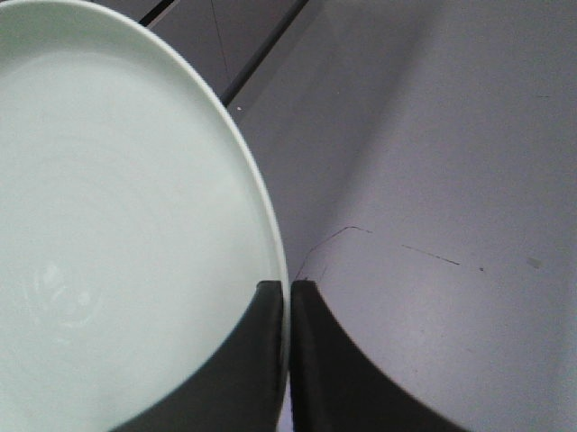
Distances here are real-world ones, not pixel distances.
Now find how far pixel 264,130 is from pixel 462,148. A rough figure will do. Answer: ~66 cm
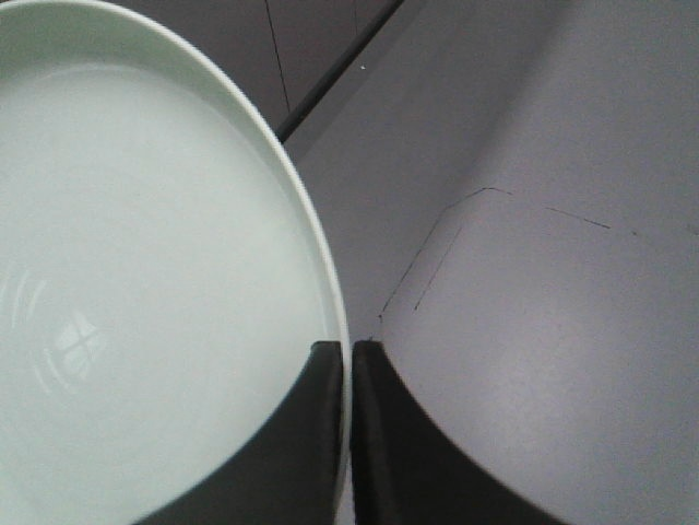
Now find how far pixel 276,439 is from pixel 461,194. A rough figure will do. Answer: ~136 cm
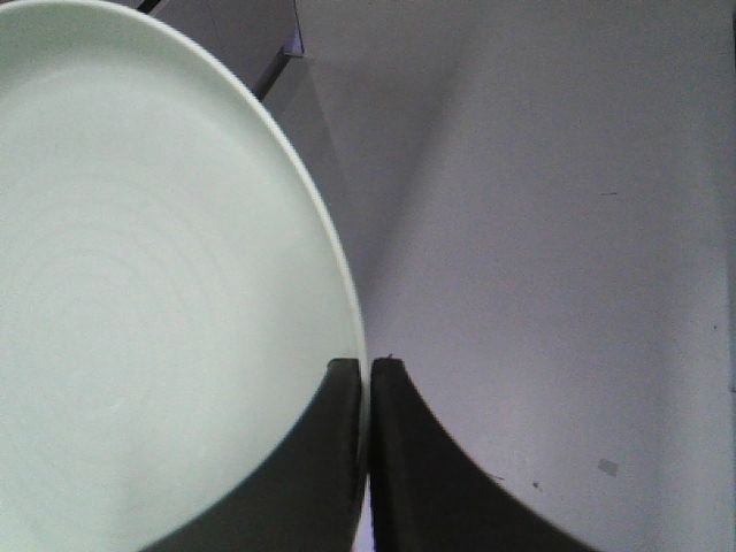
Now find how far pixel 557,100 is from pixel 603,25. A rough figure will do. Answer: ~43 cm
